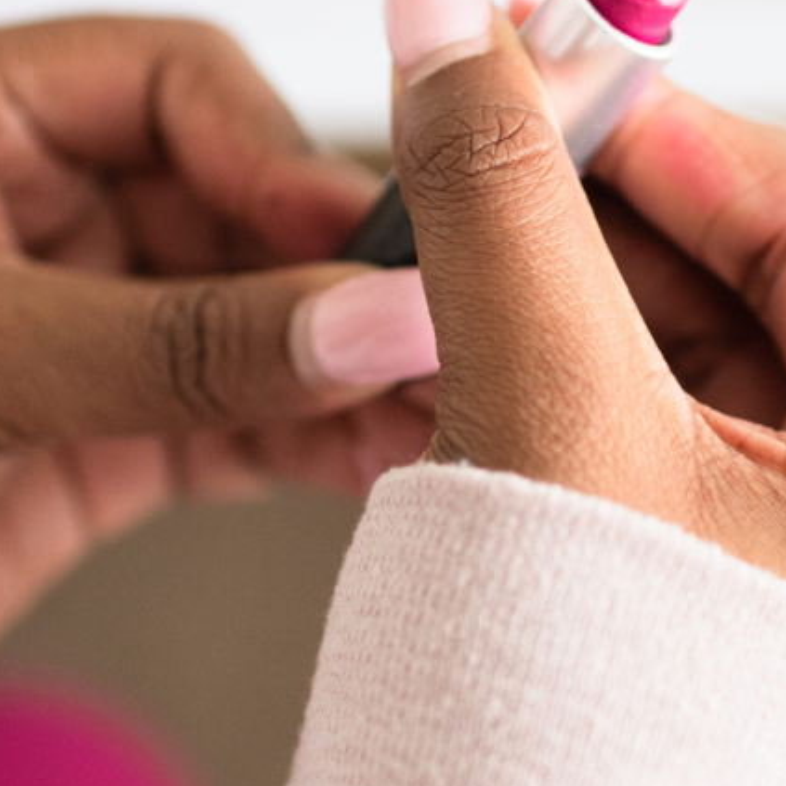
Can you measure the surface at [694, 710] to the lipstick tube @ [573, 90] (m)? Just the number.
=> 0.082
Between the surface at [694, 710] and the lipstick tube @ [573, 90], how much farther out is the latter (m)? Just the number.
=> 0.045
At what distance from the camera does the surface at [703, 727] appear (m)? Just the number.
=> 0.254
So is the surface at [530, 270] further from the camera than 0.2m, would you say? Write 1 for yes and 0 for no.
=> 1
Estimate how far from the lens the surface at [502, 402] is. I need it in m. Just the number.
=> 0.262
